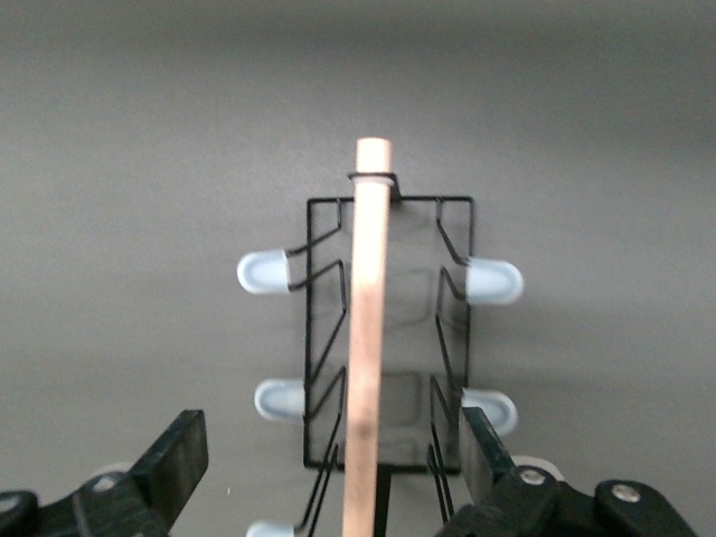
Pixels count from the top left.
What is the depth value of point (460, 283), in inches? 14
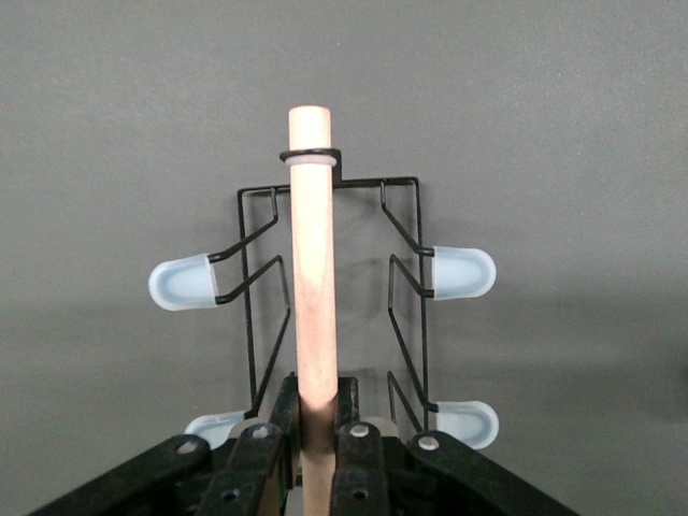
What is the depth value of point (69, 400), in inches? 13
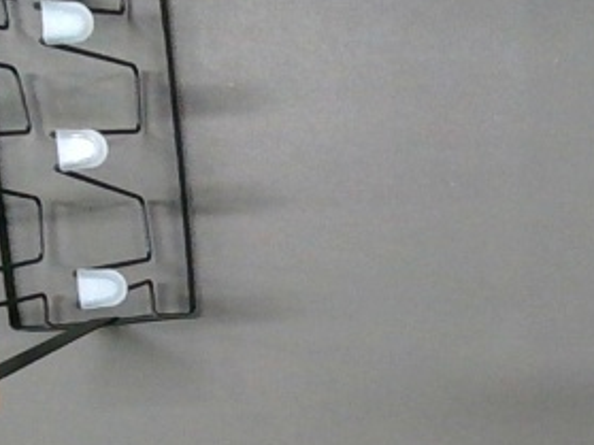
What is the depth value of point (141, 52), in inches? 23
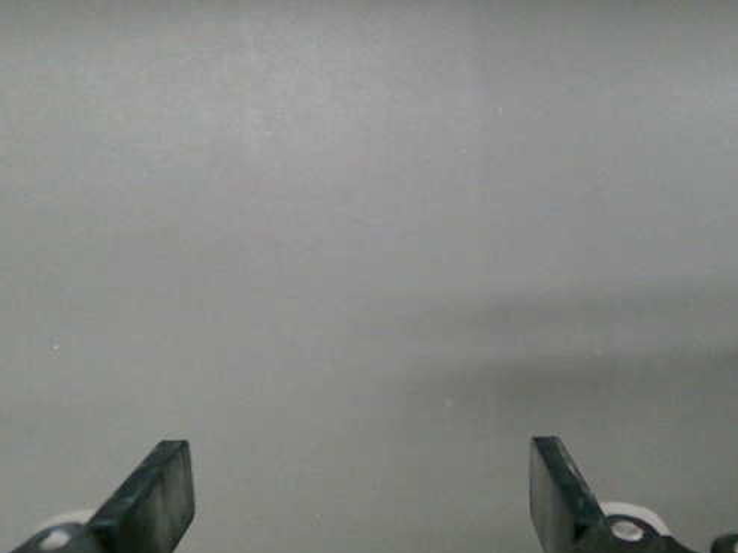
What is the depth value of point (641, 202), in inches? 21
